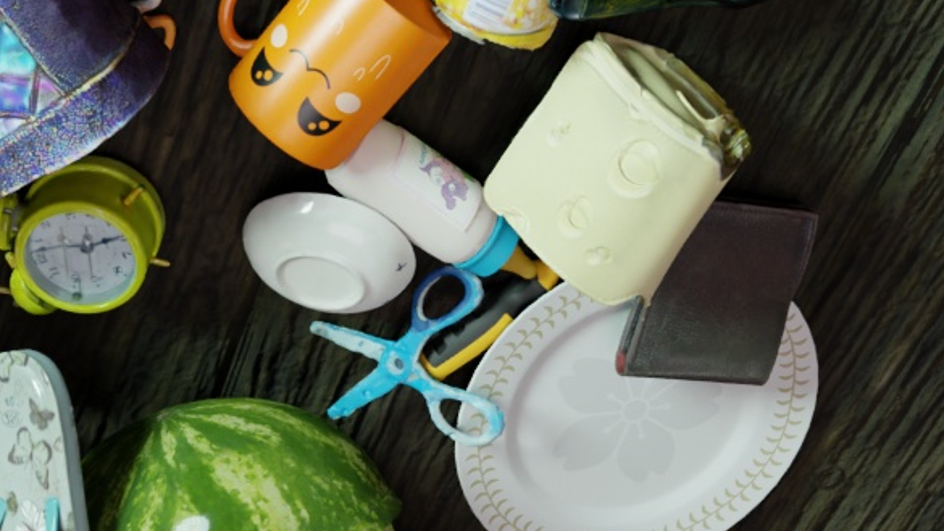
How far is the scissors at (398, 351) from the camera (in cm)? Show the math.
Opposite edges: (326, 412), (502, 412)
Real span parallel to the image plane ≈ 10.7 cm
Apparent span = 502 - 326 = 176 px
Focal length ≈ 1480 px
Distance from the camera = focal length × real span / apparent span = 1480 × 10.7 / 176 = 90.0 cm
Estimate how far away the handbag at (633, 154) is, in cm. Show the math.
Opposite edges: (686, 65), (548, 266)
Real span parallel to the image plane ≈ 13.4 cm
Apparent span = √((686 - 548)² + (266 - 65)²) = 244 px
Distance from the camera = focal length × real span / apparent span = 1480 × 13.4 / 244 = 81.3 cm
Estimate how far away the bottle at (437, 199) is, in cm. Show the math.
Opposite edges: (360, 145), (548, 274)
Real span parallel to the image plane ≈ 13.2 cm
Apparent span = √((548 - 360)² + (274 - 145)²) = 228 px
Distance from the camera = focal length × real span / apparent span = 1480 × 13.2 / 228 = 85.7 cm
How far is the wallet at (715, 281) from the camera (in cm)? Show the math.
Opposite edges: (746, 202), (686, 380)
Real span parallel to the image plane ≈ 11.3 cm
Apparent span = √((746 - 686)² + (380 - 202)²) = 188 px
Distance from the camera = focal length × real span / apparent span = 1480 × 11.3 / 188 = 89.0 cm
